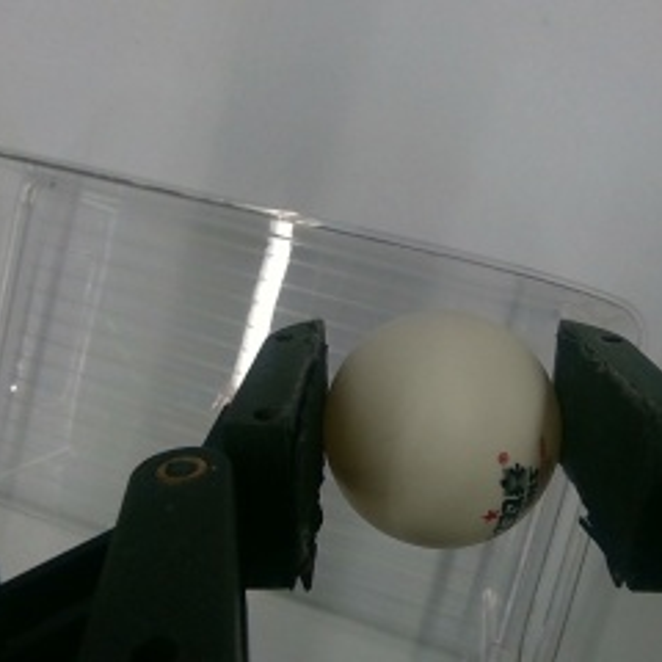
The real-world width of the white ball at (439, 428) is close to 3cm.
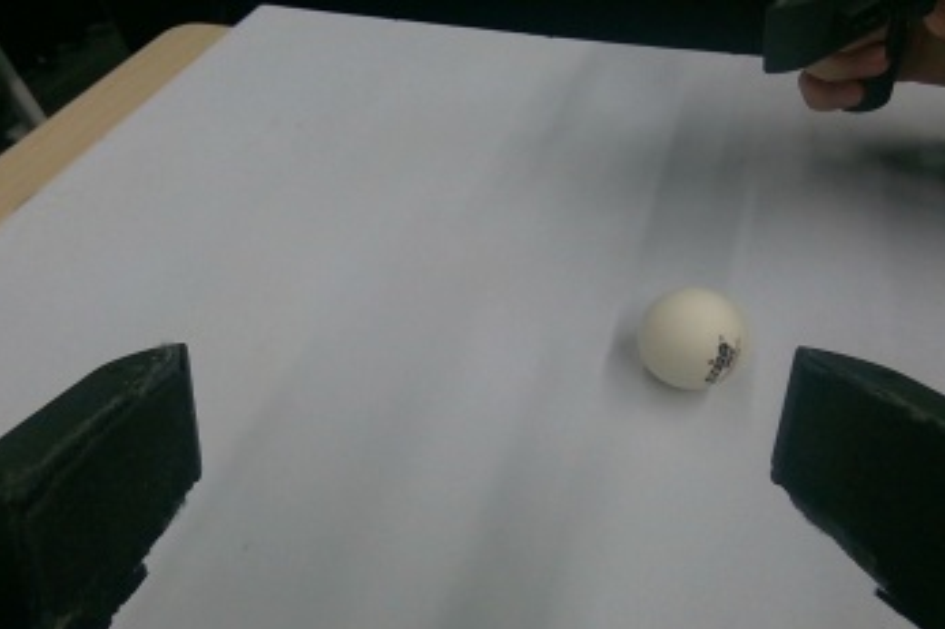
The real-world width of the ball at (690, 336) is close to 4cm.
